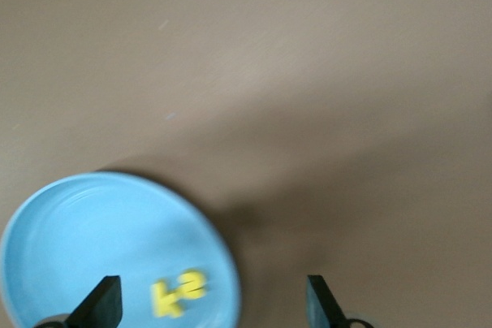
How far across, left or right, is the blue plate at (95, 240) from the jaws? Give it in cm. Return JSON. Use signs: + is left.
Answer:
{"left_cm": 10.7}
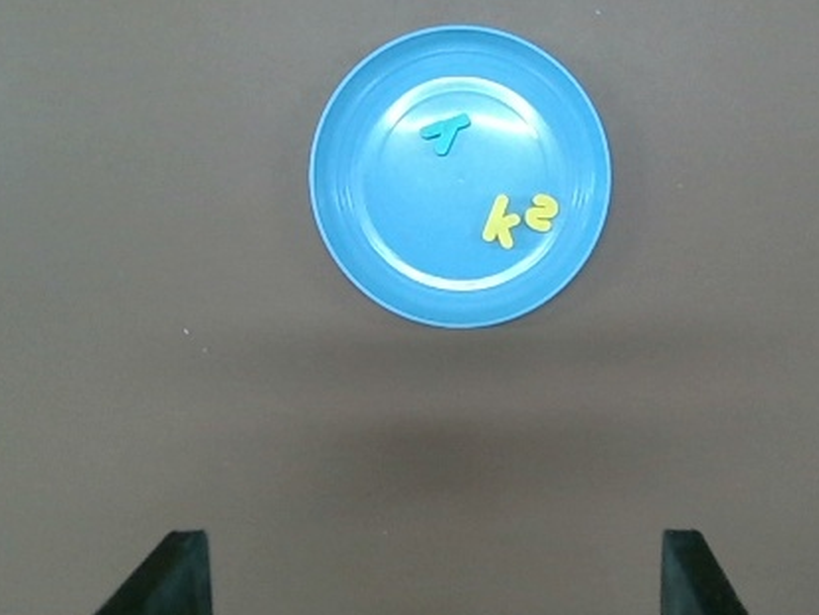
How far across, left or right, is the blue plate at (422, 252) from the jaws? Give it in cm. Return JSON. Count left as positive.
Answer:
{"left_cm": 3.5}
